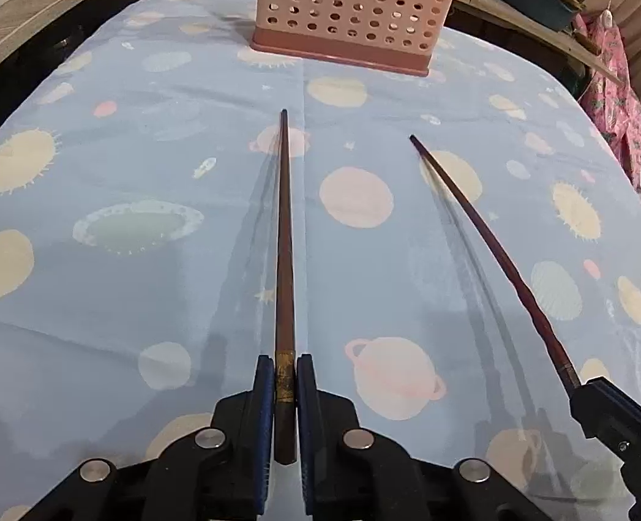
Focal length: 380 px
What's the depth to the point at <230, 436>?
[1] 0.153 meters [2] 0.080 meters
2
Between the point at <432, 312> and the point at <509, 139>, which is nearer the lens?
[1] the point at <432, 312> [2] the point at <509, 139>
1
How far into the scene is the point at <462, 47>, counting from the camera?
[1] 0.959 meters [2] 0.443 meters
2
